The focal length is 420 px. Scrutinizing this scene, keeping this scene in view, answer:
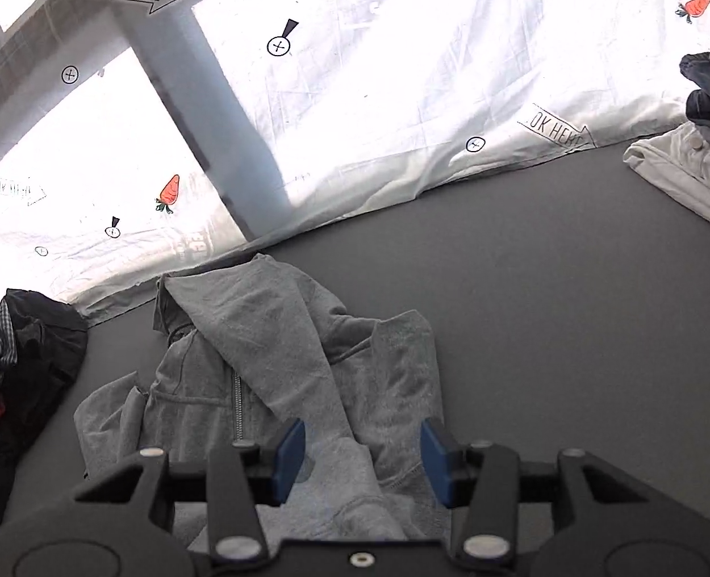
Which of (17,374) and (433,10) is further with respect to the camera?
(17,374)

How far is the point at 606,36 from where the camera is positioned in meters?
0.438

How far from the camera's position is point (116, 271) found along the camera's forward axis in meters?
0.696

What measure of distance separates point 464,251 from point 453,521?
0.965ft

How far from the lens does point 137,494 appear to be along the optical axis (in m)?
0.067

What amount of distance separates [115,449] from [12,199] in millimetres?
495

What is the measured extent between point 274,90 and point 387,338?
35.1 cm

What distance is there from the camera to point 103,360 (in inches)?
23.72

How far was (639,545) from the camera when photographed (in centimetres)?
4.5

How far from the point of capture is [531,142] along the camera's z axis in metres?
0.542

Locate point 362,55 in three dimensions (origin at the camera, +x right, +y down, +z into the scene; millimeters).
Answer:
(7, -291, 469)

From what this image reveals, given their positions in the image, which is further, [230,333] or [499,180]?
[499,180]

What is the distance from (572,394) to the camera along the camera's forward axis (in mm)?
287

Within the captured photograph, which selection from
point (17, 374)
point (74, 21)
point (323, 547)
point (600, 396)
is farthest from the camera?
point (17, 374)

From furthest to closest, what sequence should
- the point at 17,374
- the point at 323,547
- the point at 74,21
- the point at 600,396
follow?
the point at 17,374, the point at 74,21, the point at 600,396, the point at 323,547

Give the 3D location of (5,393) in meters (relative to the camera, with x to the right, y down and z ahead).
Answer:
(-0.595, 0.162, 0.518)

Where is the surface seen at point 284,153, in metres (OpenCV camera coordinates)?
(-0.095, -0.185, 0.550)

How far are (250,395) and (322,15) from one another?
443 mm

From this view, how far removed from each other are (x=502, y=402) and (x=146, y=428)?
37.1 cm

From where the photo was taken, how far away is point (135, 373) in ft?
1.660

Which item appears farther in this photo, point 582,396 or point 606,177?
point 606,177

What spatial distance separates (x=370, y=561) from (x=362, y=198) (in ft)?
1.845

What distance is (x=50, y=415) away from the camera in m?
0.551
